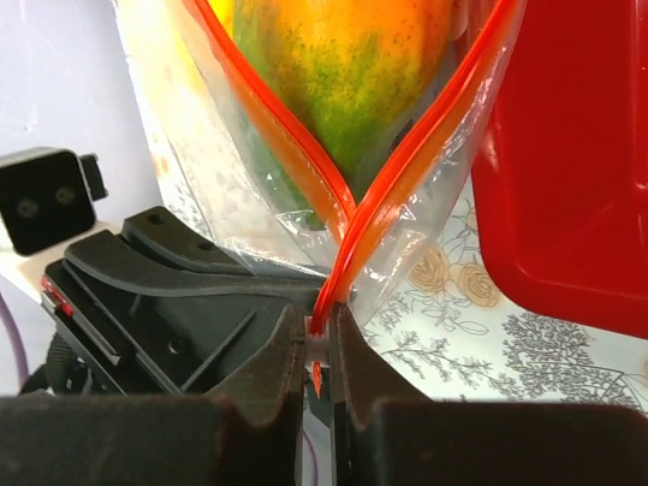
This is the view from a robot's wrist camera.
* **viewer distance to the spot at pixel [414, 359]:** 33 cm.
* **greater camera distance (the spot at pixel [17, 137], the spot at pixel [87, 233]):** The spot at pixel [17, 137].
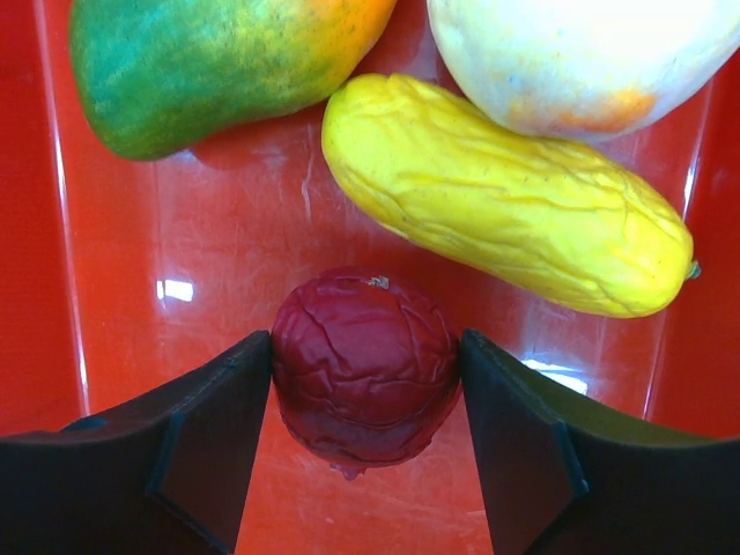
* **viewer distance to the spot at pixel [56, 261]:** 20 cm.
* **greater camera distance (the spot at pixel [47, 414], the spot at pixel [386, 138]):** The spot at pixel [47, 414].
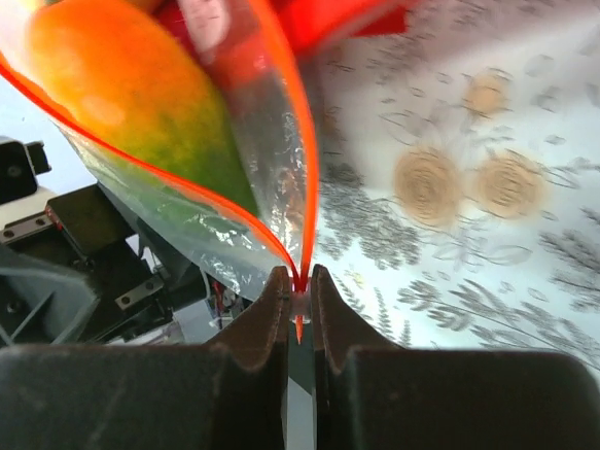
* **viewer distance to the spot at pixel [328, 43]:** 13 cm.
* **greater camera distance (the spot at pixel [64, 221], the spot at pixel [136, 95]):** The spot at pixel [64, 221].
